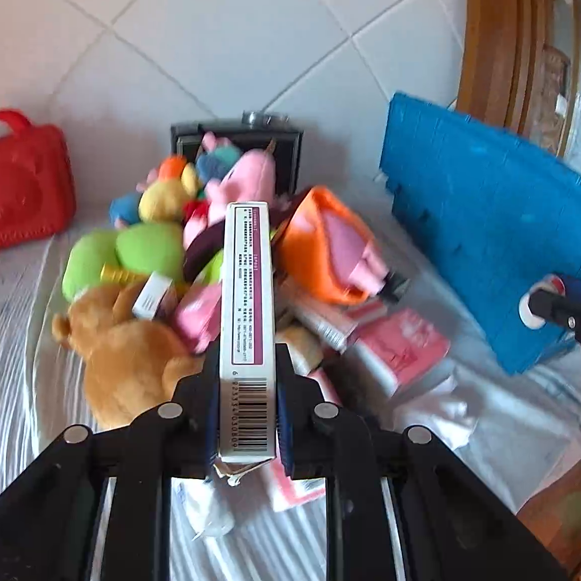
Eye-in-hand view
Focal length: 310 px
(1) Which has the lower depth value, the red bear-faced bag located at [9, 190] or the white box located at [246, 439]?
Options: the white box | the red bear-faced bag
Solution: the white box
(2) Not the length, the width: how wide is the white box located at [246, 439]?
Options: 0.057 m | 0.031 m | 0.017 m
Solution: 0.017 m
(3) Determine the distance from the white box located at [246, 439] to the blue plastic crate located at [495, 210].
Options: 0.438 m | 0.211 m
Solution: 0.438 m
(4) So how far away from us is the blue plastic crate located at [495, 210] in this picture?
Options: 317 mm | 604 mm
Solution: 317 mm
